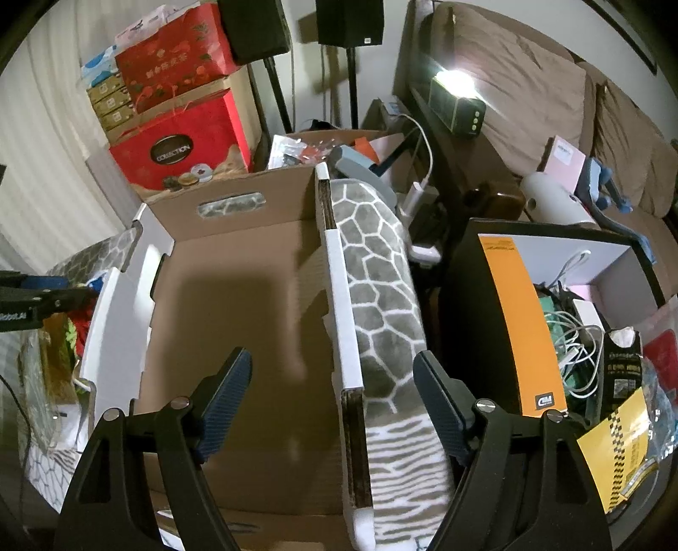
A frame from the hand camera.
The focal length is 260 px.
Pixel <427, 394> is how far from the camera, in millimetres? Depth: 91 mm.
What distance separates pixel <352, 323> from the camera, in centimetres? Around 11.8 cm.
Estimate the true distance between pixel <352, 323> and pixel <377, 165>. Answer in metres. roughly 0.538 m
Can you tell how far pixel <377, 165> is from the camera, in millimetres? Close to 561 mm.
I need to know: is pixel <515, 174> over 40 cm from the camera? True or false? True.
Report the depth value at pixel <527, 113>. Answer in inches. Estimated at 17.8 in.
